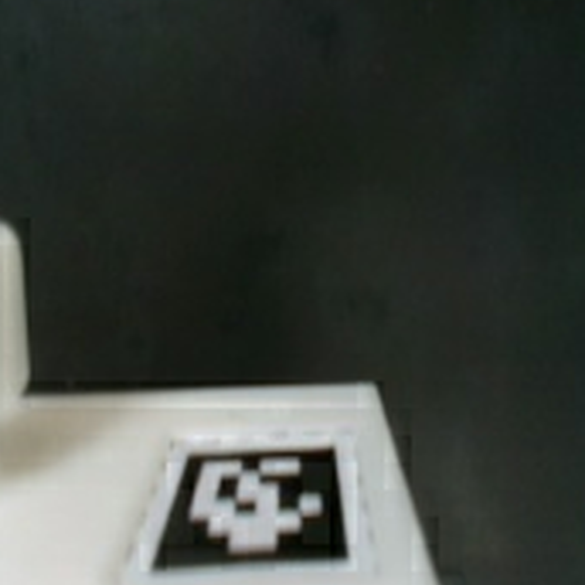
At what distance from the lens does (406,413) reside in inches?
5.36

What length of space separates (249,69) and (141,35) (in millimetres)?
25

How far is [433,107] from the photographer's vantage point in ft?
0.413

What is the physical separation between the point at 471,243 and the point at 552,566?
5.7cm

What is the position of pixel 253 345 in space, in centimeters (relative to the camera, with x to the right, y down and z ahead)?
(-1.0, 0.7, 13.4)

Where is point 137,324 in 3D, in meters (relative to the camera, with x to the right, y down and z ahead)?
(-0.038, 0.004, 0.132)

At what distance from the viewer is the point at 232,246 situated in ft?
0.427

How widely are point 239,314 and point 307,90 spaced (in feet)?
0.113

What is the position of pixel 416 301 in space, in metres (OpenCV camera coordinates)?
(0.031, 0.001, 0.132)

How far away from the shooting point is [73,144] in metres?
0.127

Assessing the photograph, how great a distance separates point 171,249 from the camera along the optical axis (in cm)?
13.0

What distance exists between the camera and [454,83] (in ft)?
0.411

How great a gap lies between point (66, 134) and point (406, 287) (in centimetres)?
8.3

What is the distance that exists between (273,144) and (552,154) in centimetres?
6.7

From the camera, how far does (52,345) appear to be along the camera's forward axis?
133 millimetres

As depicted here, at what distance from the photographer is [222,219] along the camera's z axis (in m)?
0.129

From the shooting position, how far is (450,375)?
0.135 meters
